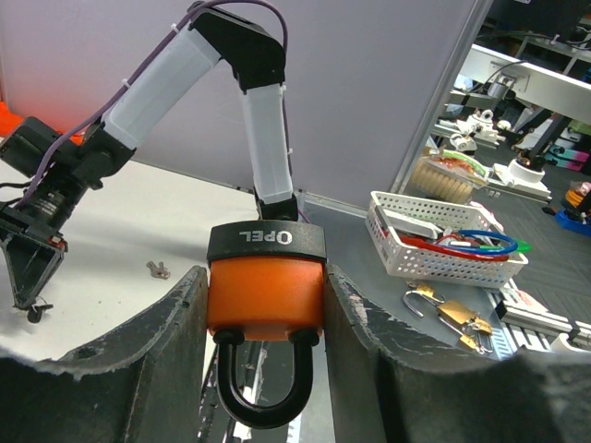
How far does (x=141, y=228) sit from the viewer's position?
0.730 meters

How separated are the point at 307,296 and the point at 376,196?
0.800 metres

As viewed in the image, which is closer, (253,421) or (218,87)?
(253,421)

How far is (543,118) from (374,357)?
1.503 m

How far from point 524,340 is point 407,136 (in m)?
0.481

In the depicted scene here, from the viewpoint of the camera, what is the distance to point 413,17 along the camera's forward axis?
0.803 metres

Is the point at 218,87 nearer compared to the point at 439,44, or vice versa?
the point at 439,44

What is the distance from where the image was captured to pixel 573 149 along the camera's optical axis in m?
4.408

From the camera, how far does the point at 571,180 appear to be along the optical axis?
441.5cm

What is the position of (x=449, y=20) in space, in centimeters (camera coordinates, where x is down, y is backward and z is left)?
(-39.6, -80.0, -30.2)

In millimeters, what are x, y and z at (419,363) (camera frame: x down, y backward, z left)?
(23, -65, -20)

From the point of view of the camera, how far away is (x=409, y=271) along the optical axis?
0.812 meters

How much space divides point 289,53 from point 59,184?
0.551 meters

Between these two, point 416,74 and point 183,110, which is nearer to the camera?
point 416,74

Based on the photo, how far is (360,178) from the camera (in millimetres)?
999

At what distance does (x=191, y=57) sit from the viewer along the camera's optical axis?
486mm

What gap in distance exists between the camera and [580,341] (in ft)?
2.552

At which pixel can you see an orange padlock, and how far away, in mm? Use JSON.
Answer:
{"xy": [266, 291], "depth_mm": 136}
